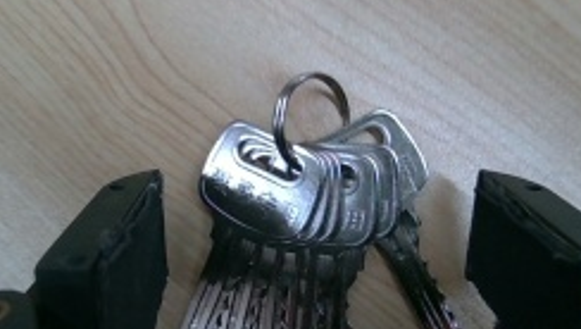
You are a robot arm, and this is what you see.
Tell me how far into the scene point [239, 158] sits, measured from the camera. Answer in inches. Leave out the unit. 4.2
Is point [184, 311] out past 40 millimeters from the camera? Yes
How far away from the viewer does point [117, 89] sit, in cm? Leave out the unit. 11.1
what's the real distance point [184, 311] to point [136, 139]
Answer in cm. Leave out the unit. 3.8
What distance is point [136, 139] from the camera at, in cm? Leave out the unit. 11.1
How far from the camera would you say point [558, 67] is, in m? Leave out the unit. 0.114
